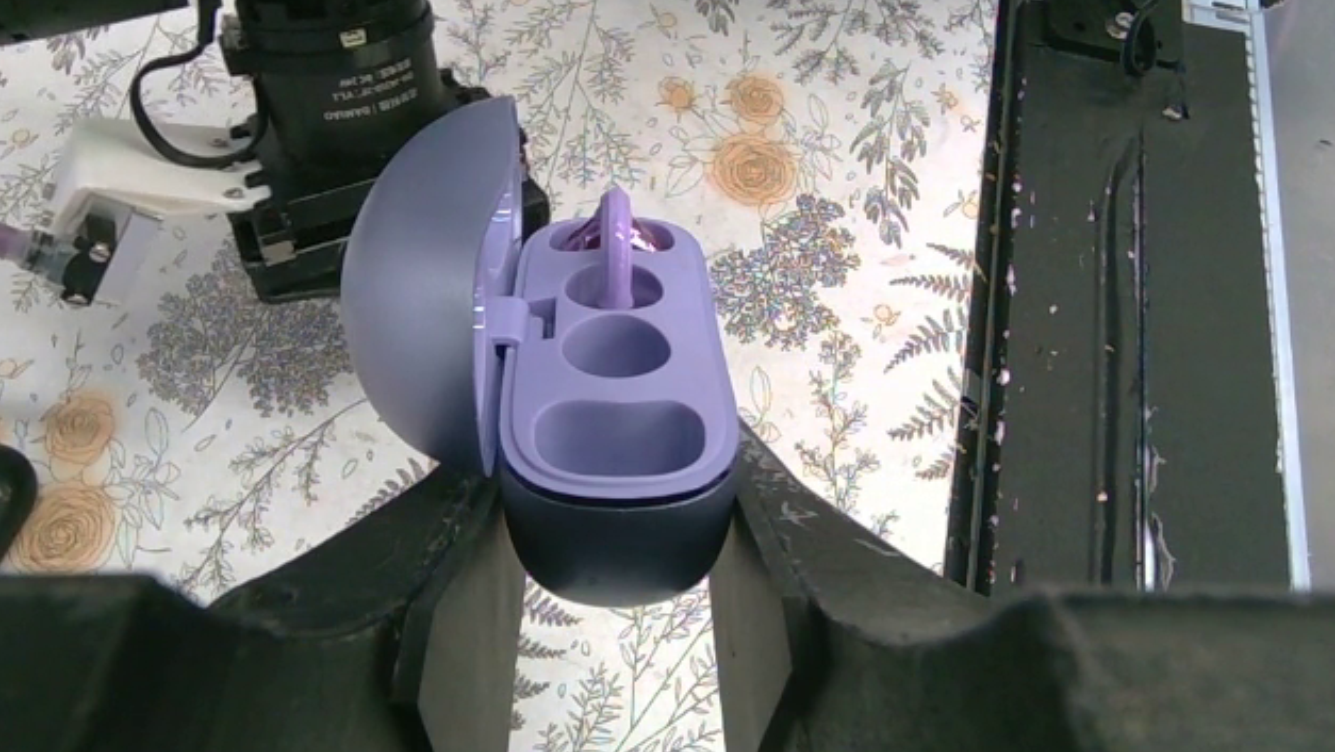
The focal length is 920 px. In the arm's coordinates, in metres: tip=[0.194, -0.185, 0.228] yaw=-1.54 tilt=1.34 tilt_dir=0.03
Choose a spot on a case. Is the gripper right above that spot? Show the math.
Case: at (614, 435)
Where the gripper would land: (616, 431)
Offset right in the picture ≈ -0.001 m
Offset up in the picture ≈ -0.014 m
Picture right, in the arm's axes = (cos(yaw), sin(yaw)) = (cos(-1.54), sin(-1.54)) = (0.031, -1.000)
Picture up, in the arm's axes = (-sin(yaw), cos(yaw)) = (1.000, 0.031)
Move = offset right × picture right + offset up × picture up = -0.001 × (0.031, -1.000) + (-0.014) × (1.000, 0.031) = (-0.014, 0.001) m
Target = tip + move = (0.194, -0.185) + (-0.014, 0.001) = (0.180, -0.184) m
Length of the move = √((-0.014)² + 0.001²) = 0.014 m
Lined up (within 0.02 m)? 0.014 < 0.02, so yes
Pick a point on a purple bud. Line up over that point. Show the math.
Purple bud: at (607, 237)
Where the gripper would land: (616, 431)
Offset right in the picture ≈ -0.003 m
Offset up in the picture ≈ 0.015 m
Picture right, in the arm's axes = (cos(yaw), sin(yaw)) = (cos(-1.54), sin(-1.54)) = (0.031, -1.000)
Picture up, in the arm's axes = (-sin(yaw), cos(yaw)) = (1.000, 0.031)
Move = offset right × picture right + offset up × picture up = -0.003 × (0.031, -1.000) + 0.015 × (1.000, 0.031) = (0.015, 0.003) m
Target = tip + move = (0.194, -0.185) + (0.015, 0.003) = (0.209, -0.182) m
Length of the move = √(0.015² + 0.003²) = 0.015 m
Lined up before the move (within 0.02 m)? 0.015 < 0.02, so yes
